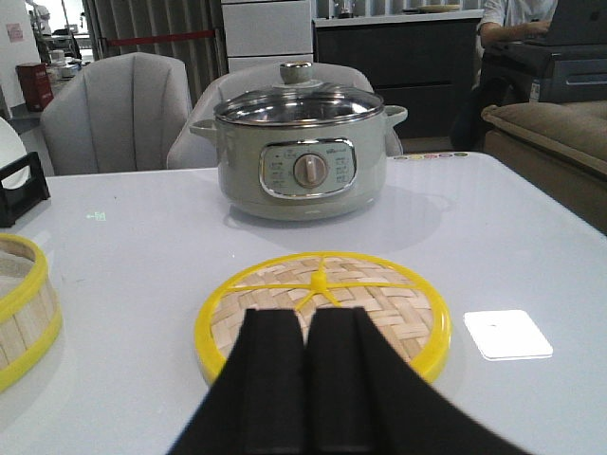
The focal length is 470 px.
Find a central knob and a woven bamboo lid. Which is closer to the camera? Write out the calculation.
Central knob: at (310, 166), depth: about 56.3 cm
Woven bamboo lid: at (306, 282), depth: about 42.6 cm
Compare the depths: 42.6 < 56.3
Answer: woven bamboo lid
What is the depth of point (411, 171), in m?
0.811
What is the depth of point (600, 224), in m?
1.142
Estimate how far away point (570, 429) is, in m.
0.312
